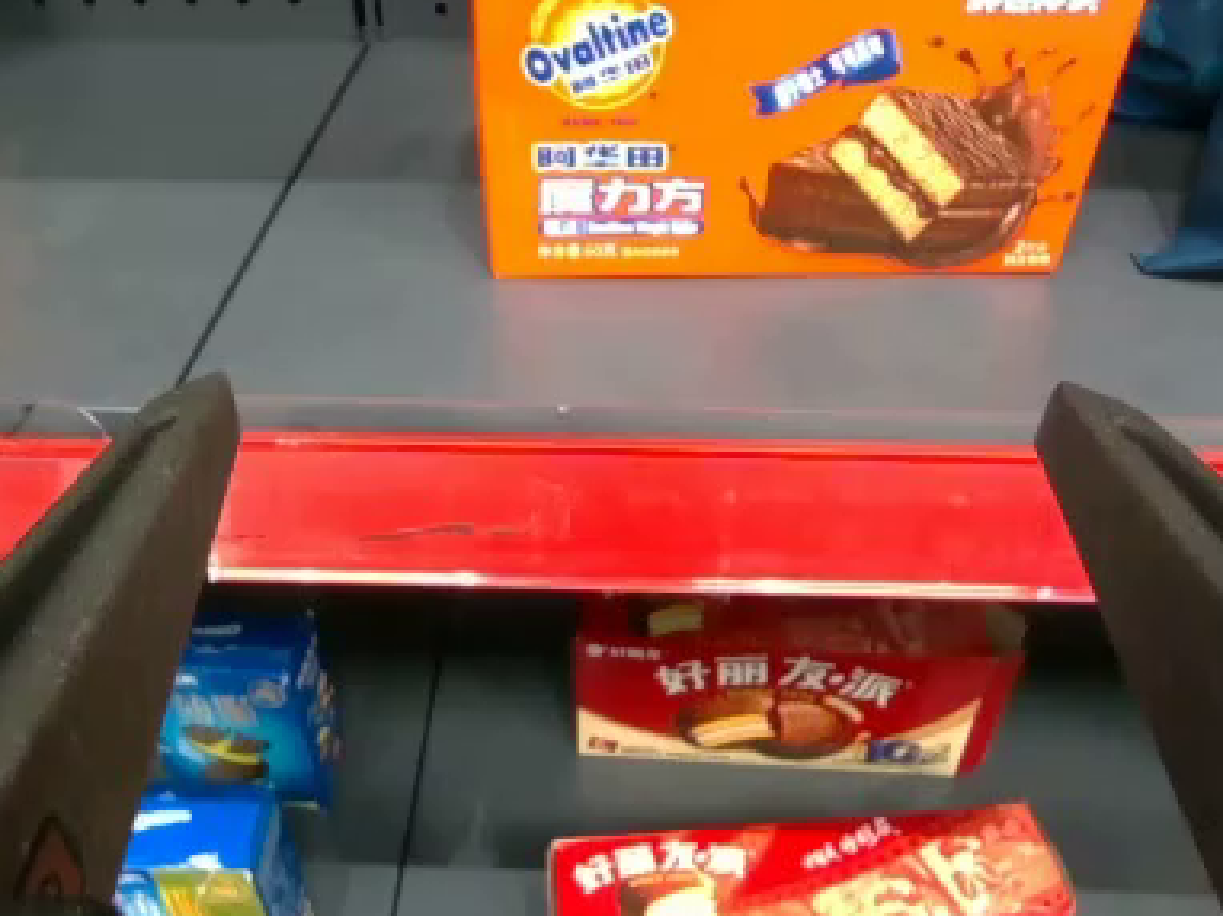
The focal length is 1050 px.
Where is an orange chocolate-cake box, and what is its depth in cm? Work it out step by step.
Pixel: (811, 88)
Endpoints: (479, 87), (1116, 81)
Size in pixels = sqrt((1116 - 479)**2 + (87 - 81)**2) = 637 px
Physical size ~ 17.0 cm
Distance from the camera = focal length * physical size / size in pixels = 1050 * 17.0 / 637 = 28.0 cm
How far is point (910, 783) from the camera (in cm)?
63.9
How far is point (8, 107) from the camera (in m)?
0.429
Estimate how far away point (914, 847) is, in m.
0.489
